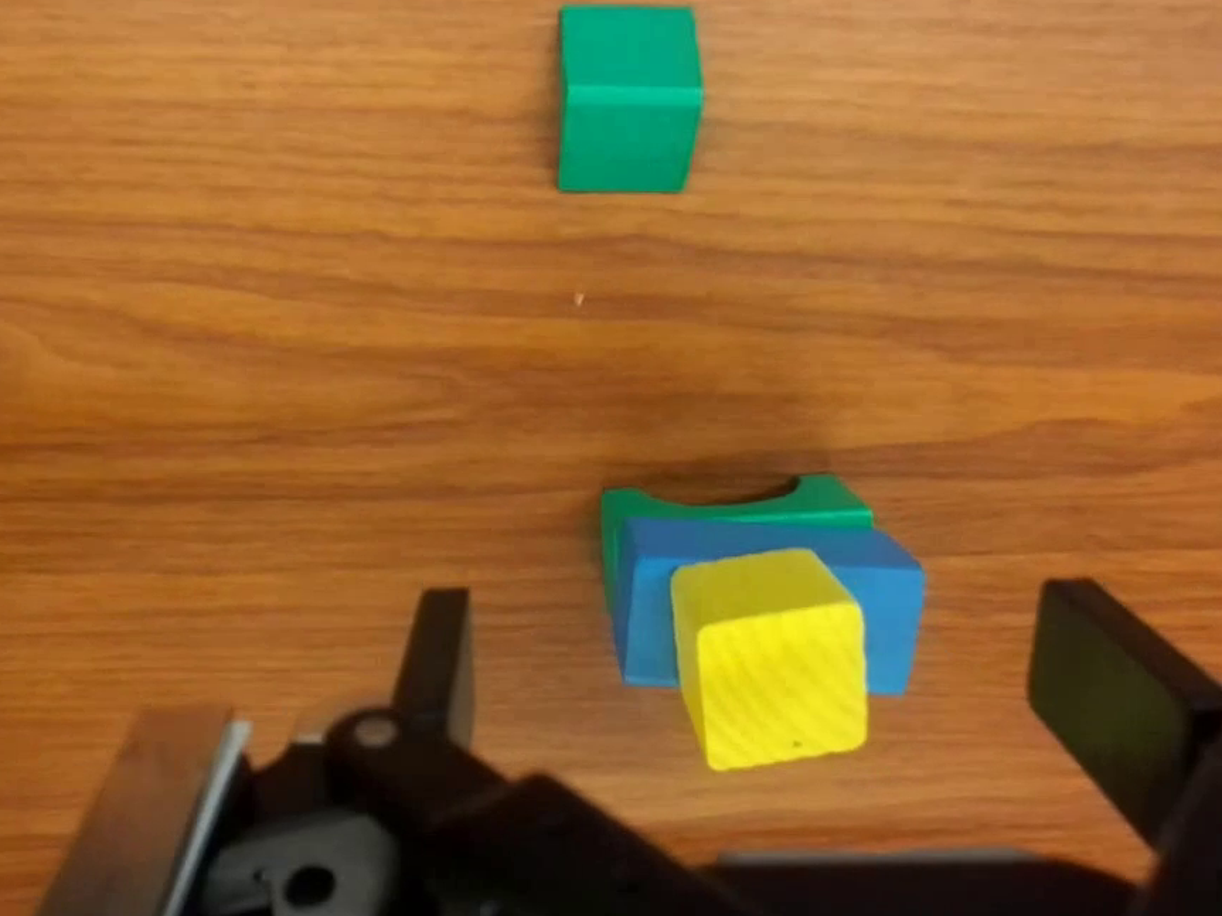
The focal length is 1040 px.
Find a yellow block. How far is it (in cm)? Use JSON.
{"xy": [779, 681], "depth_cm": 19.3}
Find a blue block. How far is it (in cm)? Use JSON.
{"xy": [888, 599], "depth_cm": 22.0}
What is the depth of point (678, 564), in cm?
21.5
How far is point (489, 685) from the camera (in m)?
0.29
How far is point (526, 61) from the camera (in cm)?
24.0
